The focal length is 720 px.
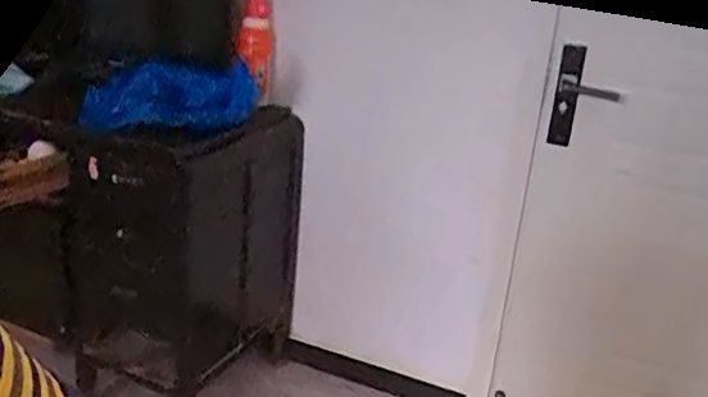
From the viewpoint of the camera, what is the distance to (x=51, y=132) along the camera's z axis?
1524 millimetres

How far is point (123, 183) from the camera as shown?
1477 mm

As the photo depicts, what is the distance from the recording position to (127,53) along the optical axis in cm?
152.4

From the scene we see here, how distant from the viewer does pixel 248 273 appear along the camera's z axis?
6.314ft

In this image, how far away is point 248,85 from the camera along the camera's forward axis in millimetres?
1513

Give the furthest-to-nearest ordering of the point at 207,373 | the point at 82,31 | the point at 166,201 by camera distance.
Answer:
the point at 207,373
the point at 82,31
the point at 166,201

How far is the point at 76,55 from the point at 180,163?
395 millimetres

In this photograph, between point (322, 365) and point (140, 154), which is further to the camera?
point (322, 365)

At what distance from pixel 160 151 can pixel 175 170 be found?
5.2 cm

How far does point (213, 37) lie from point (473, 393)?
129.1 cm

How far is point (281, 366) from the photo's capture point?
212.7cm

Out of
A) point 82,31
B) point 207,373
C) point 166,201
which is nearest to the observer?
point 166,201

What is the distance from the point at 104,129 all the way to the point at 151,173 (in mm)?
146

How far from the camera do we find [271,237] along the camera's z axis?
5.828 ft

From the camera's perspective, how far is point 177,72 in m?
1.46

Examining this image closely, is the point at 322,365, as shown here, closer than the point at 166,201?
No

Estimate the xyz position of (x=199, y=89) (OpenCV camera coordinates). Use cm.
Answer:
(-31.0, -22.0, 144.9)

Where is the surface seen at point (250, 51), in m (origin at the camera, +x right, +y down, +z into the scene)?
(-0.222, -0.316, 1.552)

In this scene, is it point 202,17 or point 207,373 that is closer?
point 202,17

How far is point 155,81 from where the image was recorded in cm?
146.6

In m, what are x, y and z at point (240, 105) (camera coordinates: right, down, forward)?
(-0.226, -0.186, 1.441)

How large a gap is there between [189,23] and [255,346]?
1017 millimetres

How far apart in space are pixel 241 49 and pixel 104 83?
295mm
